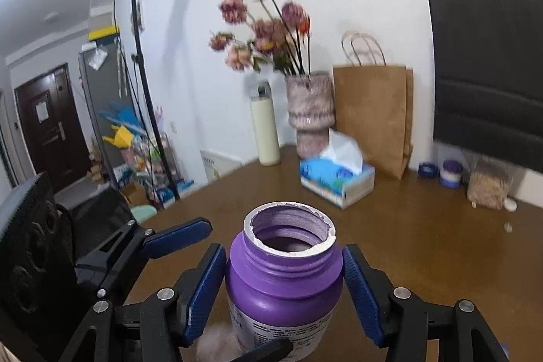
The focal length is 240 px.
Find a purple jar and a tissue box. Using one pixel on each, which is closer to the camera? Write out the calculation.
Purple jar: pixel (283, 273), depth ~ 9.1 cm
Tissue box: pixel (335, 183), depth ~ 44.4 cm
Depths: 9.1 < 44.4
Answer: purple jar
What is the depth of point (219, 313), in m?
0.27
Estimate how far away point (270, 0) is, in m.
0.59
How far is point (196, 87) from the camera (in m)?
1.14
